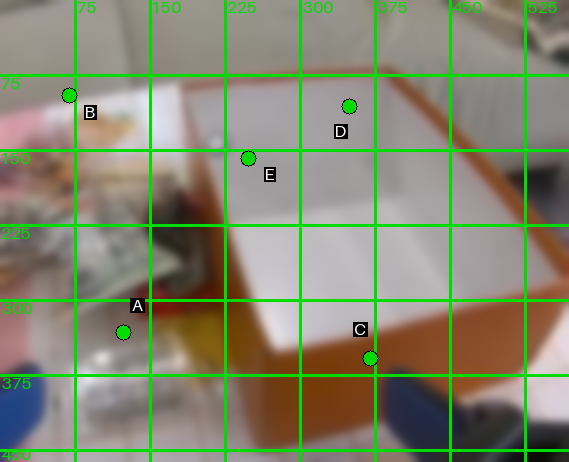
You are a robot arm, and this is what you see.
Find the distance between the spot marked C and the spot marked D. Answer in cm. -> 30.9 cm
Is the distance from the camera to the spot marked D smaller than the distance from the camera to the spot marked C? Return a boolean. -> False
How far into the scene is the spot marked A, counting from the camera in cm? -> 38.0 cm
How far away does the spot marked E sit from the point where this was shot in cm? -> 51.4 cm
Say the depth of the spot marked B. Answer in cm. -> 68.7 cm
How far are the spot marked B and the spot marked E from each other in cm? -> 34.4 cm
